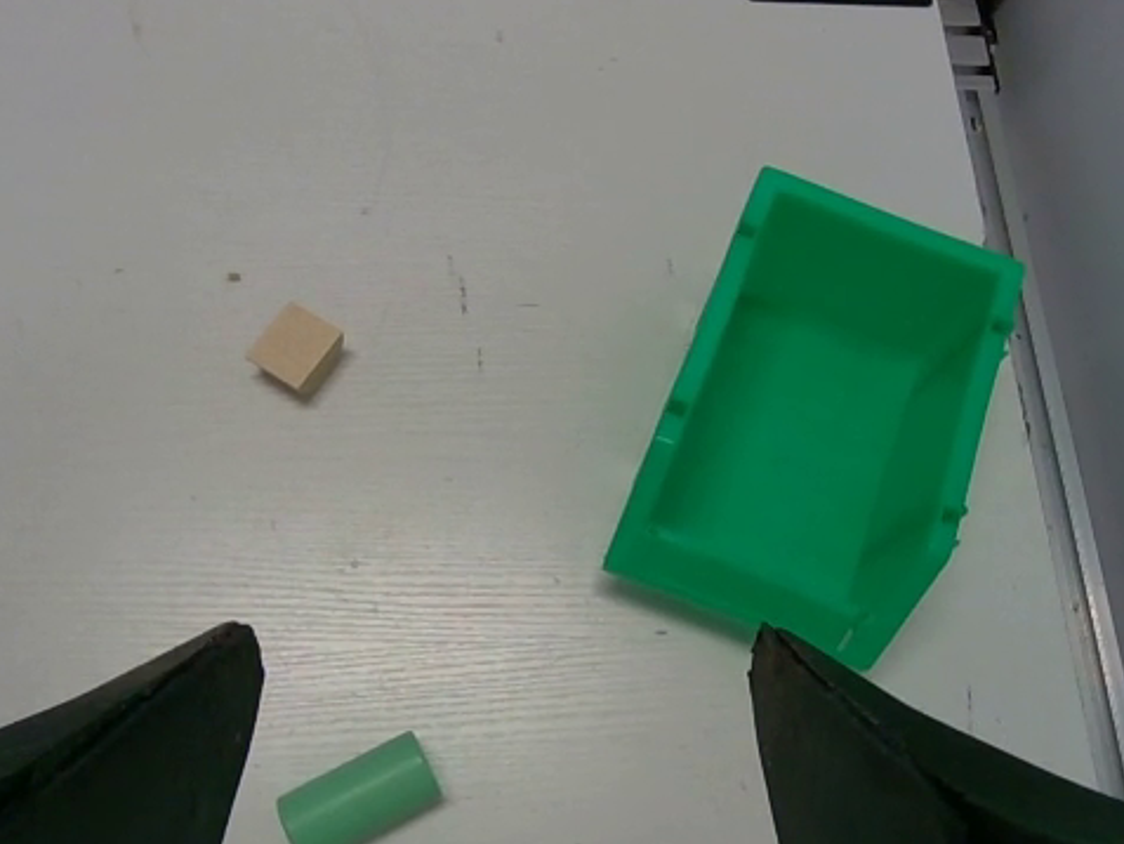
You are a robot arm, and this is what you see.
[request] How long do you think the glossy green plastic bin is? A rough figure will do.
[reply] Approximately 18 cm.
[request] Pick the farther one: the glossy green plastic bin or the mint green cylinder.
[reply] That's the glossy green plastic bin.
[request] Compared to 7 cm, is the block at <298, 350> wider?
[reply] No.
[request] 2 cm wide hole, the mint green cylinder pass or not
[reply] No.
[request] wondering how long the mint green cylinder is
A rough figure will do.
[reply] around 6 cm
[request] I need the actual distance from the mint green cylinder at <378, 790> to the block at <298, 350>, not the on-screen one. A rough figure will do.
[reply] Roughly 20 cm in a straight line.
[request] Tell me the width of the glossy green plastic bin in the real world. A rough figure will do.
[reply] Best guess: 12 cm.
